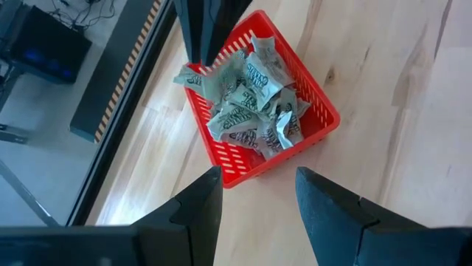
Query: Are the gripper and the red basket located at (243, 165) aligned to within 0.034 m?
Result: nope
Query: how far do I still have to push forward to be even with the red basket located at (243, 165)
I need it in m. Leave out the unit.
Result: 0.132
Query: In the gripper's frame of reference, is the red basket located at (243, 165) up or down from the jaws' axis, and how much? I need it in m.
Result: 0.062 down
